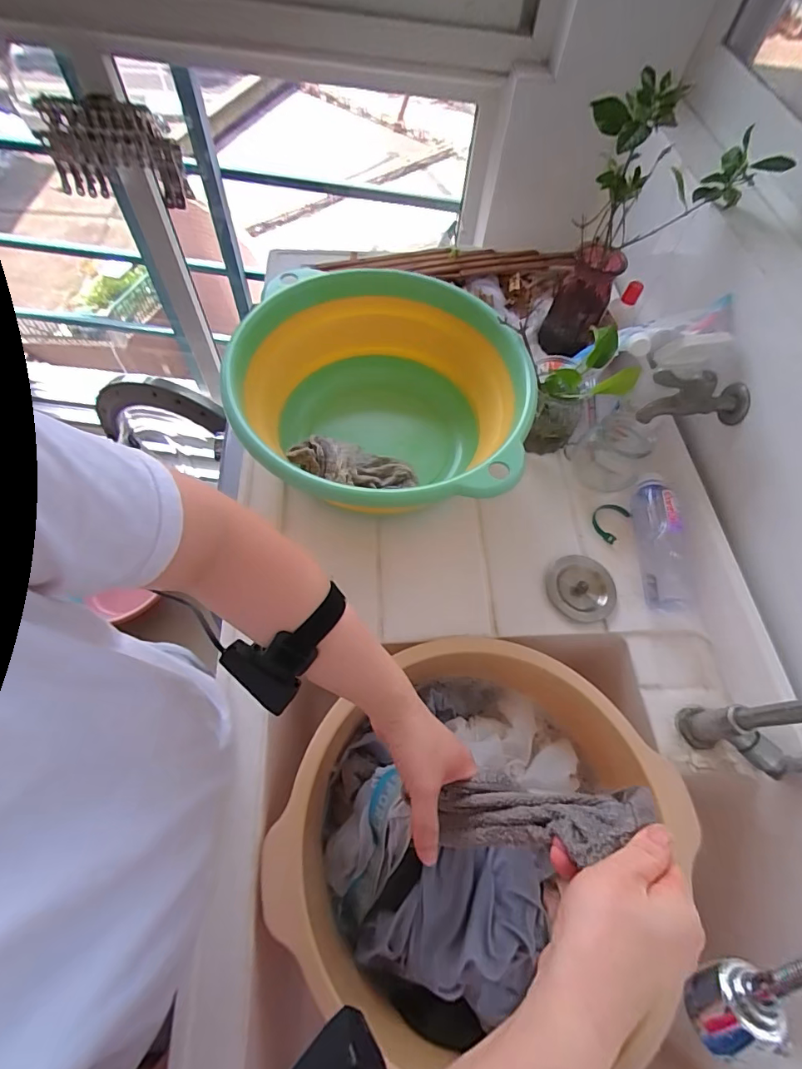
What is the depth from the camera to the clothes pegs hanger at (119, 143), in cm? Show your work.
Edge pixels: (36, 136), (182, 157)
Real span across the view: about 31.5 cm
Span in pixels = sqrt((182 - 36)^2 + (157 - 136)^2) = 148 px
Focal length: about 470 px
Distance from the camera = focal length * real span / span in pixels = 470 * 31.5 / 148 = 100.0 cm
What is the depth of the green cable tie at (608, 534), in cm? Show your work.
Edge pixels: (623, 506), (603, 541)
Real span across the view: about 5.4 cm
Span in pixels = sqrt((623 - 603)^2 + (541 - 506)^2) = 40 px
Distance from the camera = focal length * real span / span in pixels = 470 * 5.4 / 40 = 63.5 cm
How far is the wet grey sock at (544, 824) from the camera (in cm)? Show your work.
Edge pixels: (439, 806), (657, 820)
Real span across the view: about 16.8 cm
Span in pixels = sqrt((657 - 439)^2 + (820 - 806)^2) = 218 px
Distance from the camera = focal length * real span / span in pixels = 470 * 16.8 / 218 = 36.2 cm
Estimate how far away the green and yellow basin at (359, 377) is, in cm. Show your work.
Edge pixels: (222, 391), (538, 391)
Real span across the view: about 41.0 cm
Span in pixels = 538 - 222 = 316 px
Distance from the camera = focal length * real span / span in pixels = 470 * 41.0 / 316 = 61.0 cm
